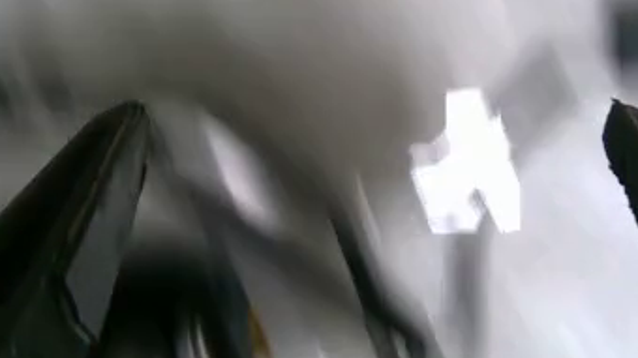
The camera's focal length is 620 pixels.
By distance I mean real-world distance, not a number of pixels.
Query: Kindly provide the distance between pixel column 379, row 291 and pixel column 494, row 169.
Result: around 20.4 cm
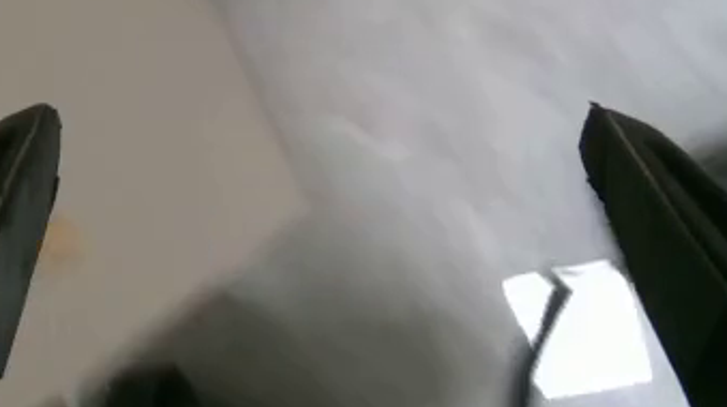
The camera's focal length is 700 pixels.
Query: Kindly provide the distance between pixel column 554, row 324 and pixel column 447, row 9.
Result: around 32.5 cm
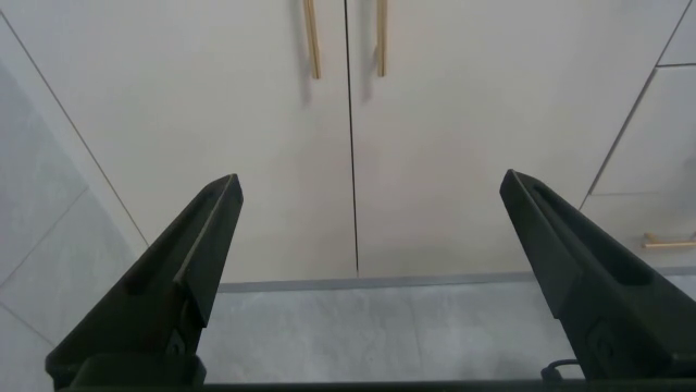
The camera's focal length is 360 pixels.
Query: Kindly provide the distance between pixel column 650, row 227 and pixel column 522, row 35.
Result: around 48.8 cm
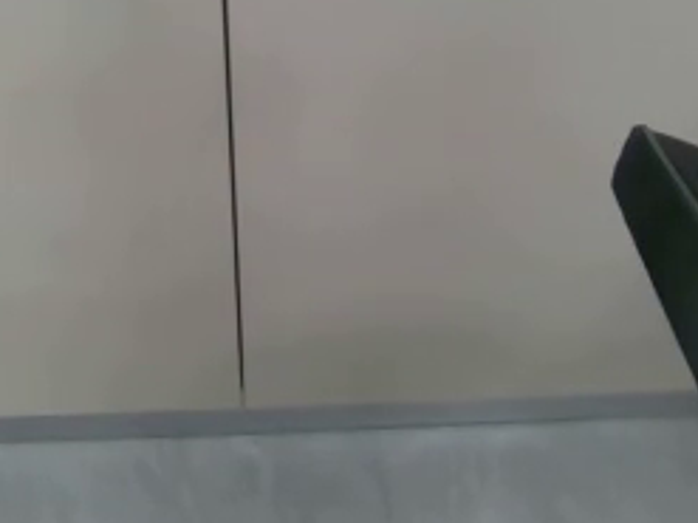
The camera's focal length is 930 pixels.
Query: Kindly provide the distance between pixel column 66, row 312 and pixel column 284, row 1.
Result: around 28.6 cm
